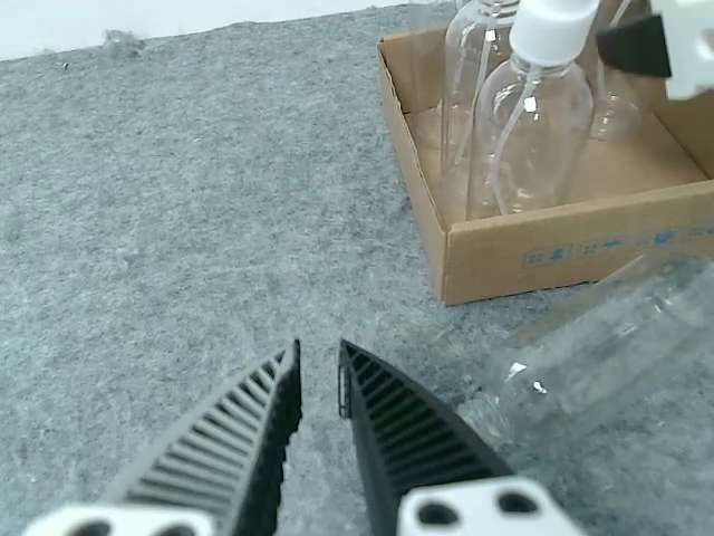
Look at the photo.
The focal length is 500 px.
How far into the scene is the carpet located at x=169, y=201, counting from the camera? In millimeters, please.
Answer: The carpet located at x=169, y=201 sits about 305 mm away.
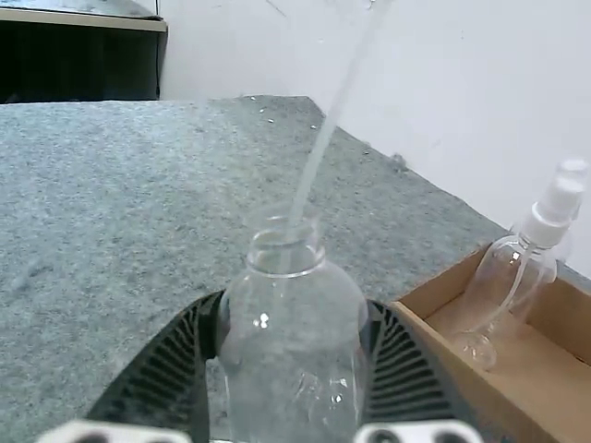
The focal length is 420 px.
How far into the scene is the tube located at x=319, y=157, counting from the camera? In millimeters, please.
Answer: The tube located at x=319, y=157 sits about 571 mm away.
